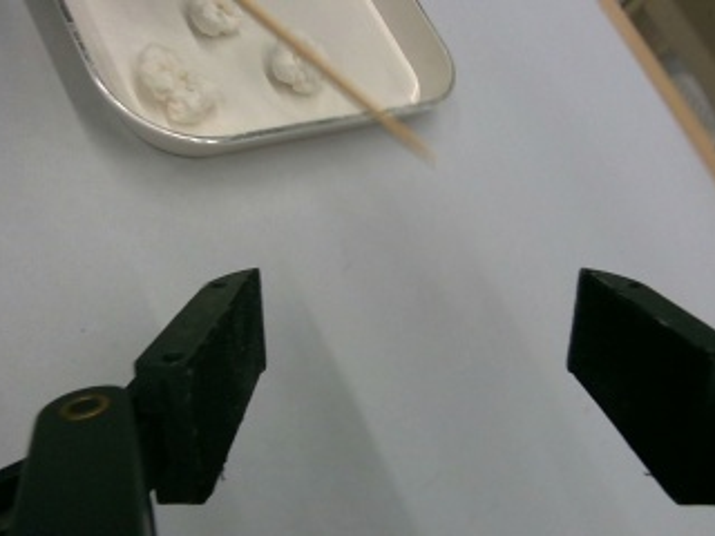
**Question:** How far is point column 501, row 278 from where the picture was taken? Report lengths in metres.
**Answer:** 0.205 m

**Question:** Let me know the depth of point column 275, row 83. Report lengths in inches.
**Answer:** 7.5 in

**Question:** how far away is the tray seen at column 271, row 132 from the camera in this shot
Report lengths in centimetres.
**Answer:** 15.9 cm

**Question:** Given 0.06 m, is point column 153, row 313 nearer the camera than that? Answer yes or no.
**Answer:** No

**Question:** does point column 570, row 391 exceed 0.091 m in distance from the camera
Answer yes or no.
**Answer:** Yes

